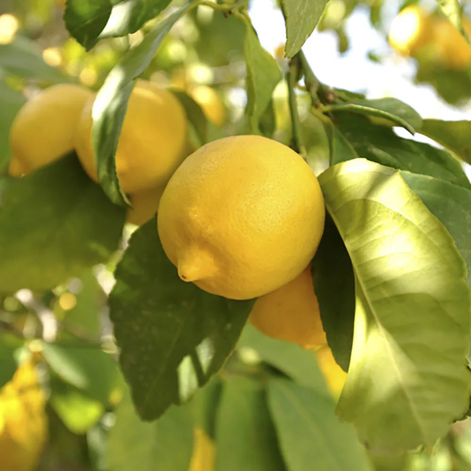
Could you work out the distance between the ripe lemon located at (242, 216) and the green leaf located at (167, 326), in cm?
8.1 cm
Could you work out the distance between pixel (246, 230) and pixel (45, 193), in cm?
13.9 cm
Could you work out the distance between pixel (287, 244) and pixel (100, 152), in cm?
8.2 cm
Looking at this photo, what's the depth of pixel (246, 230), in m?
0.273 m
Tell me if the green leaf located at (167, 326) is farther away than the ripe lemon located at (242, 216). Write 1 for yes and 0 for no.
1
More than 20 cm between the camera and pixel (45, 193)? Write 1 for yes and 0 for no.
1
